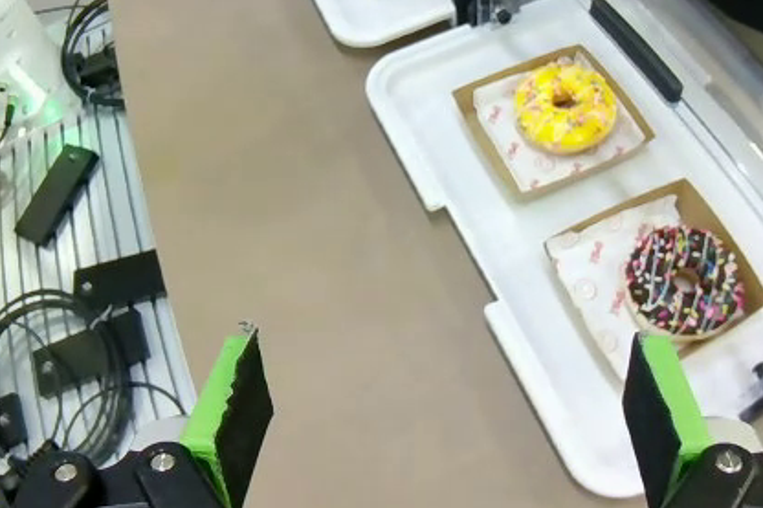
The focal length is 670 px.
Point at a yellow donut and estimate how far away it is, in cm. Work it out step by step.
Pixel: (567, 105)
Edges: (516, 108), (615, 108)
Size in pixels = 615 − 516 = 99 px
Real size ≈ 9.1 cm
Depth = focal length × real size / size in pixels = 670 × 9.1 / 99 = 61.6 cm
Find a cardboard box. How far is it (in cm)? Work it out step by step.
Pixel: (464, 96)
Edges: (483, 150), (621, 89)
Size in pixels = √((621 − 483)² + (150 − 89)²) = 151 px
Real size ≈ 14.3 cm
Depth = focal length × real size / size in pixels = 670 × 14.3 / 151 = 63.5 cm
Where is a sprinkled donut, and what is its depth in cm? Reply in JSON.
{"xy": [685, 285], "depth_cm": 48.1}
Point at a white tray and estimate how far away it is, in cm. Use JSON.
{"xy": [567, 376], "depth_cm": 48.0}
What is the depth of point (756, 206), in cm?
35.5
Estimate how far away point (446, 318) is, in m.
0.53
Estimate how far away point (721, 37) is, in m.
0.44
